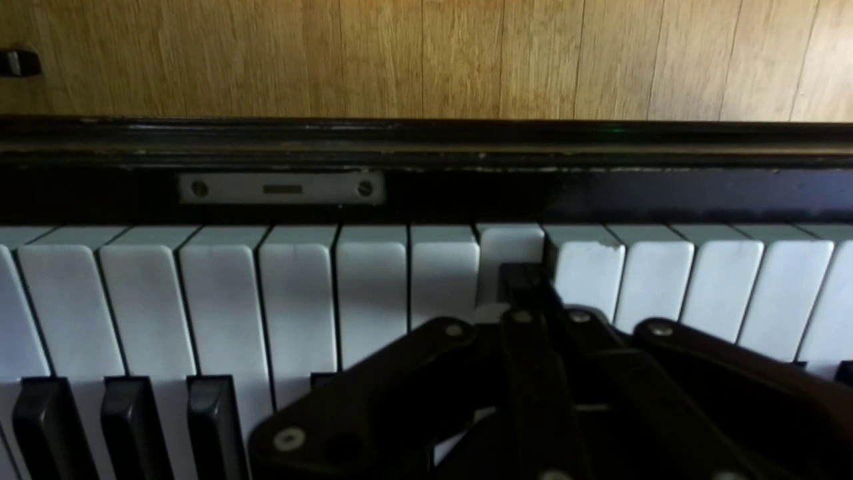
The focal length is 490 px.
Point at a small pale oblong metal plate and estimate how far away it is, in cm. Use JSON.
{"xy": [356, 187], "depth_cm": 16.7}
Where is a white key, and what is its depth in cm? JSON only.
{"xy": [798, 254], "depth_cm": 16.3}
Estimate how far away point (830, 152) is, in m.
0.183
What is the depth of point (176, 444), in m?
0.176
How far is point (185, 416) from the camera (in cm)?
17.2
